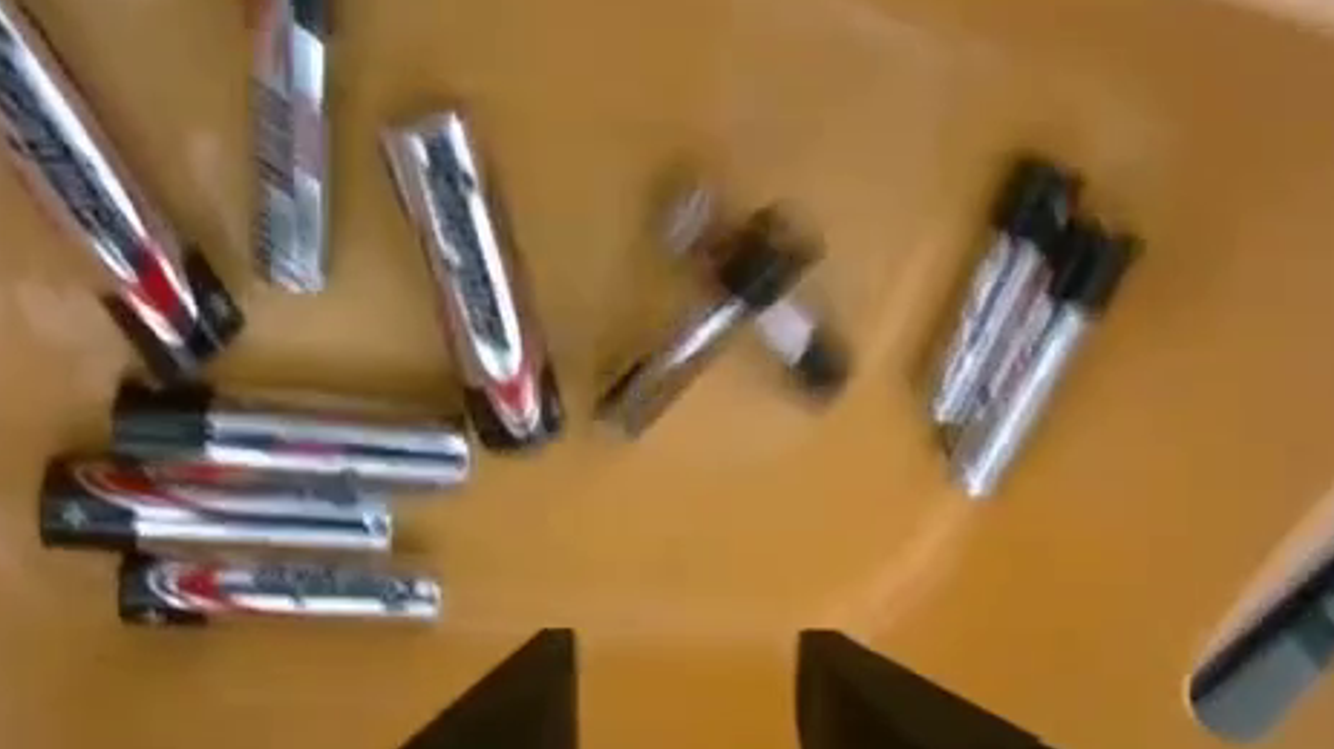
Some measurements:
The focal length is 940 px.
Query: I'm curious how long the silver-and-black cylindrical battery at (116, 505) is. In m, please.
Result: around 0.047 m
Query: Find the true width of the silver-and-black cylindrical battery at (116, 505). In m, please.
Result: around 0.011 m
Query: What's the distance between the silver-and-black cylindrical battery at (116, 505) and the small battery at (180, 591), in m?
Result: around 0.017 m
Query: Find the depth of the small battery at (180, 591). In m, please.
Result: around 0.139 m
